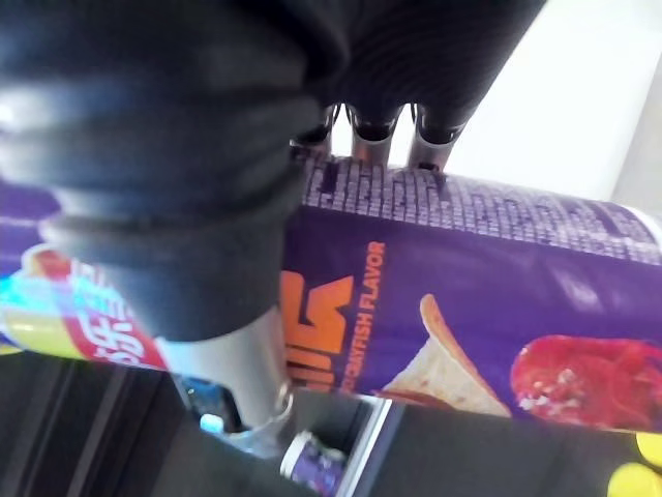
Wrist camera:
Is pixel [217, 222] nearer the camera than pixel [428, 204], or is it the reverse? pixel [217, 222]
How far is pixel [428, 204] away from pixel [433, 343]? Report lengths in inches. 1.5
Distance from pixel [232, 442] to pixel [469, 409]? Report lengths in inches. 2.7
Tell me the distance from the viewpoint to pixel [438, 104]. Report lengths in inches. 3.1
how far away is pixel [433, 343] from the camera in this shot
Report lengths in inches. 3.4
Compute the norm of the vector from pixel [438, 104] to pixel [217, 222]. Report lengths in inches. 2.5
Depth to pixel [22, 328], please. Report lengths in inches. 3.4
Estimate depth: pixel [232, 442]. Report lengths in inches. 3.0
